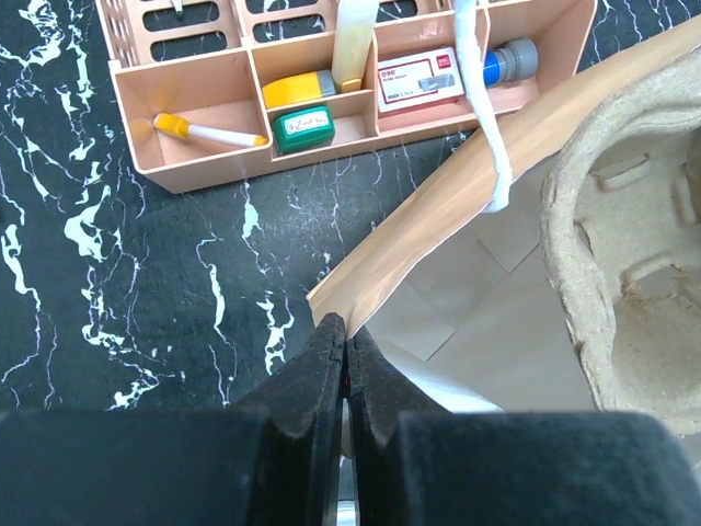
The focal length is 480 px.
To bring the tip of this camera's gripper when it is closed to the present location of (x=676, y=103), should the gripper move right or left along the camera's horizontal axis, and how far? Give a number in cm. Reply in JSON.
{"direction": "right", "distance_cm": 8.0}

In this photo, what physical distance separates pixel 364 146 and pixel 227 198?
116 mm

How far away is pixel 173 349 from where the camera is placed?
372mm

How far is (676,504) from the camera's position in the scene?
2.9cm

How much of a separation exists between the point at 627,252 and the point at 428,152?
25.6cm

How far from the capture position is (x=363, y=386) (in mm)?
88

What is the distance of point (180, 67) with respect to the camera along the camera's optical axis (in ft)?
0.97

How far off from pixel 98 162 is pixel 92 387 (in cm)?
17.3

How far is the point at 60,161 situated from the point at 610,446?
0.41 m

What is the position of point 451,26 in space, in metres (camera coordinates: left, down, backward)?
(-0.073, -0.170, -0.339)

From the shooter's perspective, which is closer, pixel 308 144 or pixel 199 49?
pixel 308 144

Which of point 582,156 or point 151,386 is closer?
point 582,156

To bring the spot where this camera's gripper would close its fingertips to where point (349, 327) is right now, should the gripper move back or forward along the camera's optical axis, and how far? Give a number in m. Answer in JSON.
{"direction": "back", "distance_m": 0.020}

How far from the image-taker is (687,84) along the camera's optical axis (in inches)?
4.36

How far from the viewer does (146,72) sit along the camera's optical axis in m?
0.29

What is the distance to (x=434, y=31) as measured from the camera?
13.29 inches

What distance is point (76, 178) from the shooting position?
36.1cm

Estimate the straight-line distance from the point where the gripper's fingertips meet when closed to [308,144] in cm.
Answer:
22.3

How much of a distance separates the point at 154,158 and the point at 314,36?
0.463 feet

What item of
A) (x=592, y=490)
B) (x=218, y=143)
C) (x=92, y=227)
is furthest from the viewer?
(x=92, y=227)

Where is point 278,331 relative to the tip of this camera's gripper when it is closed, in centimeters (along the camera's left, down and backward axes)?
(5.6, 3.6, -23.5)

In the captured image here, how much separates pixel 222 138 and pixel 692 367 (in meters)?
0.29

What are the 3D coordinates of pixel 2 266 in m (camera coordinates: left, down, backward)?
(0.262, 0.003, -0.353)

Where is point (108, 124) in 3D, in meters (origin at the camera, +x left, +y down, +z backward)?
(0.186, -0.107, -0.364)

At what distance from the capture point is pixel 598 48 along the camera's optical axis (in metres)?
0.42

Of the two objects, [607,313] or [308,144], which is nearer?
[607,313]

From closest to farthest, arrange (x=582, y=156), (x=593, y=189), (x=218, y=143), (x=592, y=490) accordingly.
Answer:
(x=592, y=490) < (x=582, y=156) < (x=593, y=189) < (x=218, y=143)
